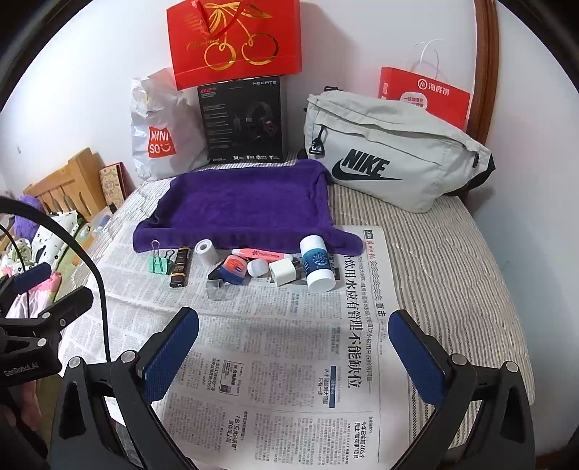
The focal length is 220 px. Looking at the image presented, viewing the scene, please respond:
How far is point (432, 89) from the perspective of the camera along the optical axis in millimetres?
349

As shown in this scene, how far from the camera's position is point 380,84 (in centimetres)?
42.8

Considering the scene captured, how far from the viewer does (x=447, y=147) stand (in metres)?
0.305

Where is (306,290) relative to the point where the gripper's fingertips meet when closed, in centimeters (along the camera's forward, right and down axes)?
(16.7, 1.5, 2.3)

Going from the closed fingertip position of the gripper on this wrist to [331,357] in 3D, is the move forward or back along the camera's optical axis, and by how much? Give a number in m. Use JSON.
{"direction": "forward", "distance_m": 0.098}

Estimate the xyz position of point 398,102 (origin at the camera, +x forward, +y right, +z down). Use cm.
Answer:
(35.1, 21.5, -29.6)

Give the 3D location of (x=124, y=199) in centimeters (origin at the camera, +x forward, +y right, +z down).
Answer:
(73.7, -73.1, -20.2)

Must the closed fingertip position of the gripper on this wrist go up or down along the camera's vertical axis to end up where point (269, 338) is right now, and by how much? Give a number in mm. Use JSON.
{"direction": "down", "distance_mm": 70}

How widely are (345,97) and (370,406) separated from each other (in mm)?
521

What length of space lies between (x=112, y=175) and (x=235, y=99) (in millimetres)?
675

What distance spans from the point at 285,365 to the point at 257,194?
33.7 centimetres

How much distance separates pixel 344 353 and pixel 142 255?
14.79 inches

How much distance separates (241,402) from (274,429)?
46 millimetres

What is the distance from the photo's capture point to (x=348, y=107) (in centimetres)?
38.4

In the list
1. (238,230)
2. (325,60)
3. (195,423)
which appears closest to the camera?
(195,423)

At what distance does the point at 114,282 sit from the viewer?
296 mm

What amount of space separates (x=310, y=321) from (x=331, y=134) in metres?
0.361

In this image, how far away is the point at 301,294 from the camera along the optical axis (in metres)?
0.292

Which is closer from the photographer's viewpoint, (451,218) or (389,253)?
(389,253)

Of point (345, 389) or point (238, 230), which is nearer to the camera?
point (345, 389)

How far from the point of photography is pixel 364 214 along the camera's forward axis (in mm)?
405

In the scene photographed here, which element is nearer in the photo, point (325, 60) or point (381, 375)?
point (381, 375)

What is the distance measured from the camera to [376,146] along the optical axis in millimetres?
375

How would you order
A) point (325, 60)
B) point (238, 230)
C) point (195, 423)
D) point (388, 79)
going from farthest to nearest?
point (325, 60) > point (388, 79) > point (238, 230) > point (195, 423)

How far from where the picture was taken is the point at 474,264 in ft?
1.016

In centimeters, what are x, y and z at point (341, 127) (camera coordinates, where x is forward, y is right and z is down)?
(40.0, 9.5, -24.0)

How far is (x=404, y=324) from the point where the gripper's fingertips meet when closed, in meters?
0.063
